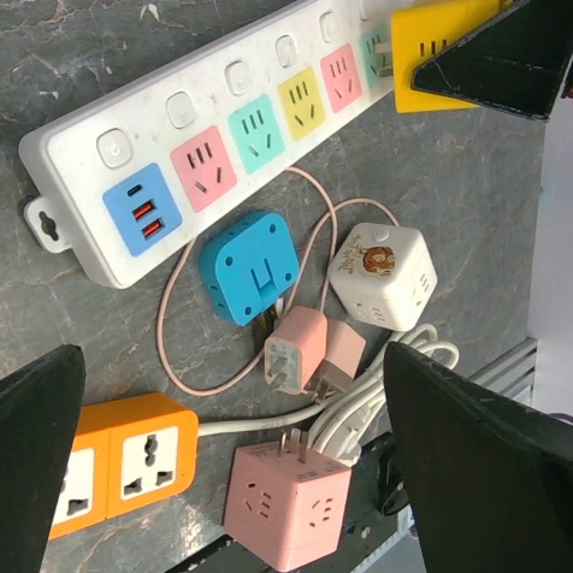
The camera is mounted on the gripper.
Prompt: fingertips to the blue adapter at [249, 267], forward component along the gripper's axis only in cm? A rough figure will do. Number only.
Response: 13

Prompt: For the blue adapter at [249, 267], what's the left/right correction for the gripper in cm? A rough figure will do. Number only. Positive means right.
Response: 1

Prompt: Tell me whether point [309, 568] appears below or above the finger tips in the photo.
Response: below

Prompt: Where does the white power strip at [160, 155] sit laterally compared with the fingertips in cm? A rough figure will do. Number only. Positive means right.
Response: -3

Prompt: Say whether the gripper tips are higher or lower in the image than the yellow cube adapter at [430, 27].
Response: lower

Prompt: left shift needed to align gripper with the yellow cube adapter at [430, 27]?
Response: no

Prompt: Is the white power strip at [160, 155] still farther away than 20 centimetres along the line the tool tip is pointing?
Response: no

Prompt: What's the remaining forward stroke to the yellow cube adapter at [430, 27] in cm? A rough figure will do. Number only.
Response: 22

